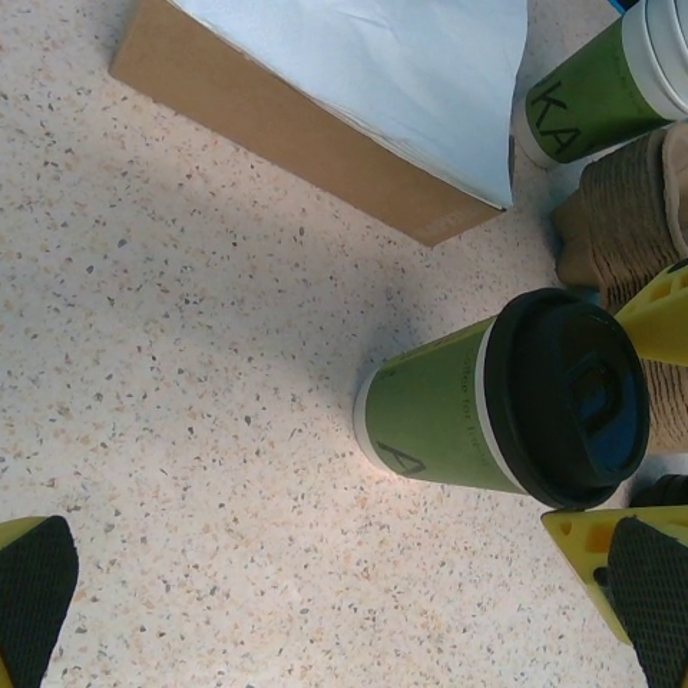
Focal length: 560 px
### How far does the arm still need to advance before the fingertips are even with the napkin box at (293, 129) (centimeters)? Roughly is fine. Digits only.
22

### Is the target, the napkin box, left or right of where the fingers are?
left

### if the hand moves 43 centimeters straight ahead, does it still fall short of the brown pulp carrier
No.

### Do we move right or left to line up with the brown pulp carrier?
right

